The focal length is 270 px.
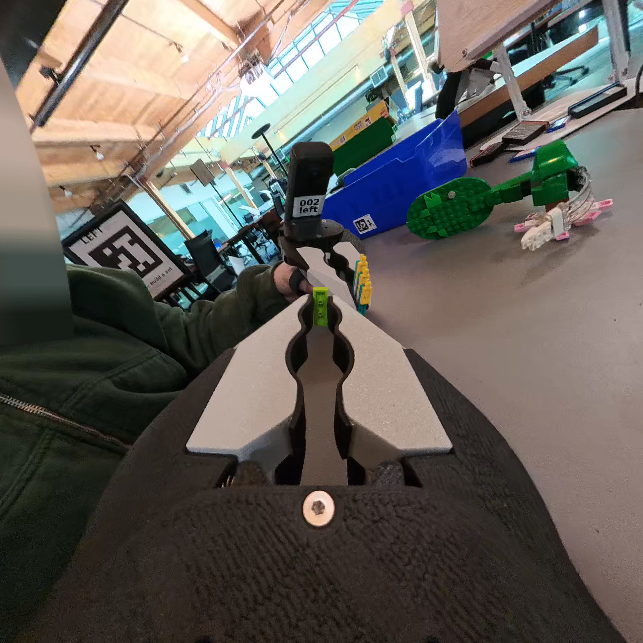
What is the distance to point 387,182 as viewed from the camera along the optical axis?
1.400 ft

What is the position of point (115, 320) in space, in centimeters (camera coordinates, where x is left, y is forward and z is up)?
(25.8, 33.8, 0.1)

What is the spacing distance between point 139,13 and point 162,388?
5304 millimetres

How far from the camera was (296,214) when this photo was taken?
1.073 ft

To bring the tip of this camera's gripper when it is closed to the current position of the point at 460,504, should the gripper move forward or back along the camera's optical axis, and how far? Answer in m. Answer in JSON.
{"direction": "back", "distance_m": 0.099}

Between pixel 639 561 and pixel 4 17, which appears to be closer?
pixel 639 561

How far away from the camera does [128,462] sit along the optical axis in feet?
0.20

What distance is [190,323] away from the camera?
16.20 inches

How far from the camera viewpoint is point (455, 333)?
8.24 inches

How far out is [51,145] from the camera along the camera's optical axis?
4.30 m

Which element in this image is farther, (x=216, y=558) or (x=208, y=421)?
(x=208, y=421)

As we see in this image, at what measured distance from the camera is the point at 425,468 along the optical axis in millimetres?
60

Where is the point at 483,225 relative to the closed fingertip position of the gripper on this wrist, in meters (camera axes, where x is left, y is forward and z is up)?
(-0.189, 0.162, 0.098)

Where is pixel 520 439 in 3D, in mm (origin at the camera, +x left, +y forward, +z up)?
(-97, 132, -58)

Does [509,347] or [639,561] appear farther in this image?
[509,347]

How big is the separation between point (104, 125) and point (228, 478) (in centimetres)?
687.4

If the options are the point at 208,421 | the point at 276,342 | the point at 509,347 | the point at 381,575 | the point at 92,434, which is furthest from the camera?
the point at 92,434

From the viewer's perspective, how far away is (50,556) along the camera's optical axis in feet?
0.61

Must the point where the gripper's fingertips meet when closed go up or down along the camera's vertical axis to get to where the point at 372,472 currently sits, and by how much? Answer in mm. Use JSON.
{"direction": "down", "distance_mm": 55}

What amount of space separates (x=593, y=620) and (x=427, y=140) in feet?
1.56

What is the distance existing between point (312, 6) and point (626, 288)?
6.94 m

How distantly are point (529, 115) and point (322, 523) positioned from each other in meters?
0.75

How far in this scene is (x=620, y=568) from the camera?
8.8cm

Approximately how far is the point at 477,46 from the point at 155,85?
5.81 meters

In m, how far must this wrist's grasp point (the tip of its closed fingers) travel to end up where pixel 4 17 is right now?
3.13

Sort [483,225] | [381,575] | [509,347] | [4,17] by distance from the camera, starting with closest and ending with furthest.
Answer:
[381,575] → [509,347] → [483,225] → [4,17]

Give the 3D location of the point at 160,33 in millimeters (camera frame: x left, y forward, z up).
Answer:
(2256, 3791, 4040)
